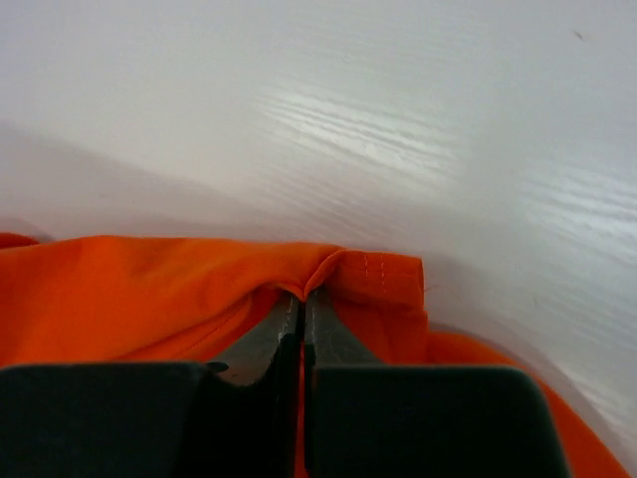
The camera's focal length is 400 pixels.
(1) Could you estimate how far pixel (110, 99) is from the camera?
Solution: Close to 24.6 cm.
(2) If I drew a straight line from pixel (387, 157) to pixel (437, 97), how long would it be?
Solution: ~3.3 cm
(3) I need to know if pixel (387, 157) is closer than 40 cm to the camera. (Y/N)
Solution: Y
